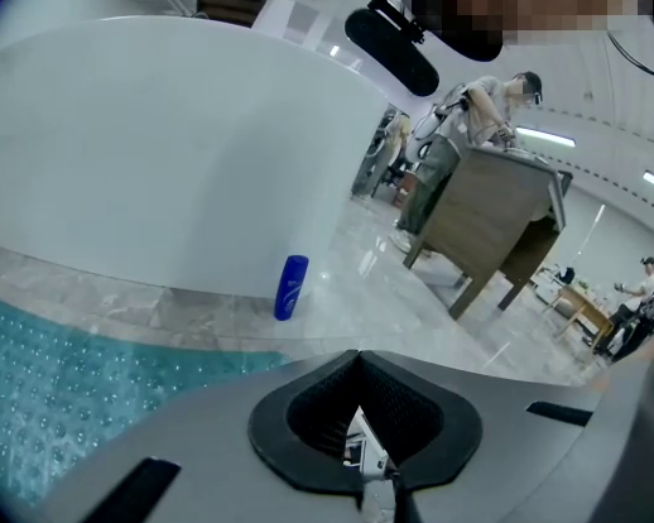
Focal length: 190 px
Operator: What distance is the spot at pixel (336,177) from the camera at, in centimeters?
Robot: I'd say 38 centimeters.
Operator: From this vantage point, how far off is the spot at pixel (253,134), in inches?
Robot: Looks like 12 inches.
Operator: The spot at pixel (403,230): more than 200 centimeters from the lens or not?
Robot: No
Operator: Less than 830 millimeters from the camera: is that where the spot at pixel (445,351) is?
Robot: Yes
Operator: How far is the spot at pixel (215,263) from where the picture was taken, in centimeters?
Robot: That's 42 centimeters.
